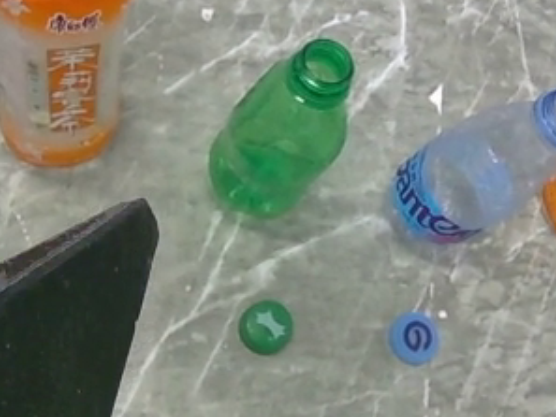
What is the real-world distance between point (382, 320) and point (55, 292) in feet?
1.224

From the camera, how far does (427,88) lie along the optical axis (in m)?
0.536

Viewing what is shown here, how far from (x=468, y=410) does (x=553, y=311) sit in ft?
0.324

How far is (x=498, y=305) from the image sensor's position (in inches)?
19.46

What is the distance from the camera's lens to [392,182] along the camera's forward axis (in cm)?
47.3

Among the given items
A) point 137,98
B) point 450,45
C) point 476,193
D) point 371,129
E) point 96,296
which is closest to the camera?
point 96,296

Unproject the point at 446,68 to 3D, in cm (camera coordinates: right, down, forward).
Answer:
(12.9, -10.8, 54.7)

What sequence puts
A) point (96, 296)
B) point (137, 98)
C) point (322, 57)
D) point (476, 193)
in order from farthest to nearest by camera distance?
point (137, 98) → point (476, 193) → point (322, 57) → point (96, 296)

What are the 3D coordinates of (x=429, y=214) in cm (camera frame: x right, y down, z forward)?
(9.2, 0.3, 43.9)

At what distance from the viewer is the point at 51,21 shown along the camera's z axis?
0.991 ft

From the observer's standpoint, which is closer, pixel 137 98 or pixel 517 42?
pixel 137 98

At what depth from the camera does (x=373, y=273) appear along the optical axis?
18.81 inches

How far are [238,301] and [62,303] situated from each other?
0.336m

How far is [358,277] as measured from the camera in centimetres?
47.4

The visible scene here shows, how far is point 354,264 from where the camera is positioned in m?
0.477

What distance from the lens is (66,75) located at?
0.344 metres

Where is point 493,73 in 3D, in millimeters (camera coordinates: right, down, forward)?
(170, -106, 558)

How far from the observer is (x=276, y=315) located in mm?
441

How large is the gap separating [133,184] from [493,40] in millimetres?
307

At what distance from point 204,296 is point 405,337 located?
12.6 cm

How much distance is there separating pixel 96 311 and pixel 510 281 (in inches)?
16.54

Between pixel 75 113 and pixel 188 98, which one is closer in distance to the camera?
pixel 75 113

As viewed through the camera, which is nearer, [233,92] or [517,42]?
[233,92]
